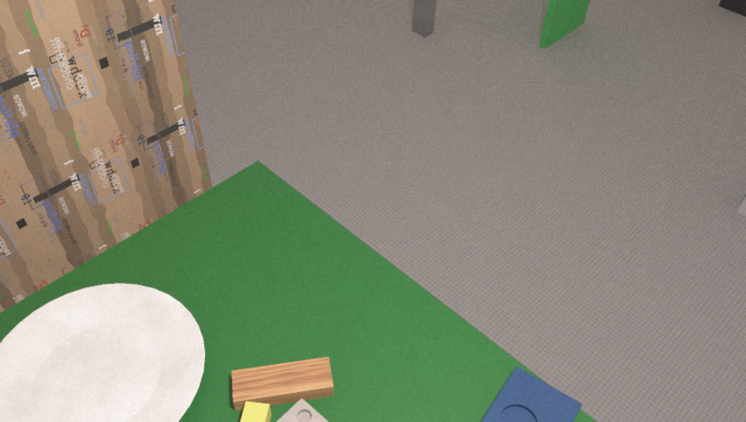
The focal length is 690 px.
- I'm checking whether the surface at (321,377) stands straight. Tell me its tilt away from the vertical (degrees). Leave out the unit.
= 90
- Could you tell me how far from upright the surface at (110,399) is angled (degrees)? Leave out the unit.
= 90
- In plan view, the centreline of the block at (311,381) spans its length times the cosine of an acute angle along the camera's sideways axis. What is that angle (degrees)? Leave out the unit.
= 10
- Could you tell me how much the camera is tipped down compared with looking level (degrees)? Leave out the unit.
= 46
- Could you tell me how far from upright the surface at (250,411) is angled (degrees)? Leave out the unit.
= 90
